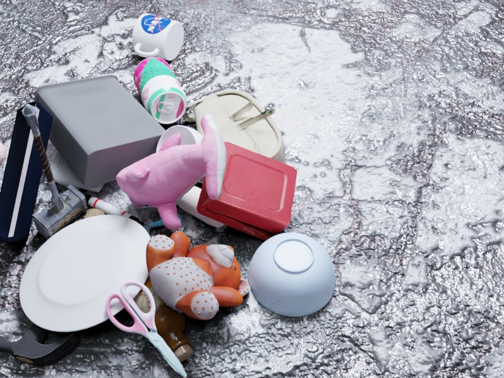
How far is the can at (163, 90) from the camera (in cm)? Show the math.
Edge pixels: (143, 59), (175, 122)
True span across the line of sight ≈ 15.2 cm
Span in the image = √((175 - 143)² + (122 - 59)²) = 71 px
Focal length ≈ 580 px
Distance from the camera = focal length × true span / span in the image = 580 × 15.2 / 71 = 124.2 cm
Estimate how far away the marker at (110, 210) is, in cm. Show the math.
Edge pixels: (87, 199), (143, 222)
True span across the line of sight ≈ 11.6 cm
Span in the image = √((143 - 87)² + (222 - 199)²) = 61 px
Distance from the camera = focal length × true span / span in the image = 580 × 11.6 / 61 = 110.3 cm
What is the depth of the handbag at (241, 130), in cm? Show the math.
Edge pixels: (185, 111), (285, 147)
True span across the line of sight ≈ 21.1 cm
Span in the image = √((285 - 185)² + (147 - 111)²) = 106 px
Distance from the camera = focal length × true span / span in the image = 580 × 21.1 / 106 = 115.5 cm
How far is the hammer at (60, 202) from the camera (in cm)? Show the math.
Edge pixels: (24, 106), (82, 213)
True span across the line of sight ≈ 20.6 cm
Span in the image = √((82 - 24)² + (213 - 106)²) = 122 px
Distance from the camera = focal length × true span / span in the image = 580 × 20.6 / 122 = 97.9 cm
